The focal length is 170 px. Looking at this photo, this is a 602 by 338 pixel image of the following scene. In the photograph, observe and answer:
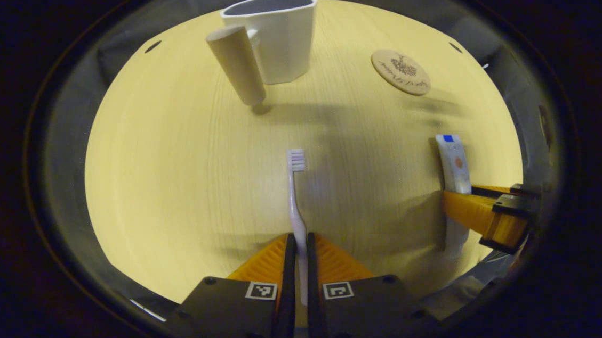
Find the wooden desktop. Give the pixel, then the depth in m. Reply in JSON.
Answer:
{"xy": [169, 172], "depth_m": 0.145}

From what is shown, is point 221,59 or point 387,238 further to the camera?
point 387,238

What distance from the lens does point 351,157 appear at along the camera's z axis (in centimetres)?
15.0

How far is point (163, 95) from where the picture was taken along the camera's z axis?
158 millimetres

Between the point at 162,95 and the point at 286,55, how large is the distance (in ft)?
0.620

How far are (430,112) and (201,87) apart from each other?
0.942 feet

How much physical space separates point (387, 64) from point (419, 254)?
0.271 metres

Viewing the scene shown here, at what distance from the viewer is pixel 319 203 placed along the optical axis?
14.4cm

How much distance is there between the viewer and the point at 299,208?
0.143 meters

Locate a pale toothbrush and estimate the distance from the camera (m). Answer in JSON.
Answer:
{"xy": [298, 223], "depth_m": 0.136}

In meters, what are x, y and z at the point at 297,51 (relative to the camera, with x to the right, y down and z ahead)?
(-0.002, -0.116, 0.115)

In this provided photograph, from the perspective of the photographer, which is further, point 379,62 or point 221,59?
point 379,62

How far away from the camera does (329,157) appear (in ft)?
0.491

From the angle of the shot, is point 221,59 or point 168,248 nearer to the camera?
point 221,59

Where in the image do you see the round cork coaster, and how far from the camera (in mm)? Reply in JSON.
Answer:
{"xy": [401, 72], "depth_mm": 162}

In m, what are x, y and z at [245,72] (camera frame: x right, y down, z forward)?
(-0.035, -0.070, 0.087)

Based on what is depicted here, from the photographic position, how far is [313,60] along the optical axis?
0.543ft

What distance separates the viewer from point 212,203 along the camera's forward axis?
0.142 metres

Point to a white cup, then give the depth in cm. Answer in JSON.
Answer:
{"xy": [275, 36], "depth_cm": 8.9}

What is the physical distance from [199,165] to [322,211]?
0.126m

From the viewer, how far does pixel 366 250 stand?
0.452 ft

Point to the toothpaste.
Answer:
[454,164]
